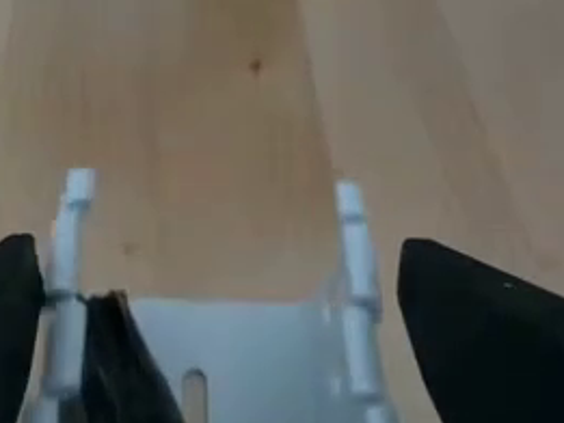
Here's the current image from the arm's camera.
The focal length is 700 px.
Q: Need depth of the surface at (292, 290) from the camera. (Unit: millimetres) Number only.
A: 157
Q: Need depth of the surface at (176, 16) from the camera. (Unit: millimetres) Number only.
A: 199
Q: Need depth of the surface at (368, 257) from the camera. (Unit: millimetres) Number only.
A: 159
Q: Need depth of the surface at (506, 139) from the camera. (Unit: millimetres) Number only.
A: 190
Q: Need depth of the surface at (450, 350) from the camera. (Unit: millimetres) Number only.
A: 99
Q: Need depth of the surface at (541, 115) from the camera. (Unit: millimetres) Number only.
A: 197
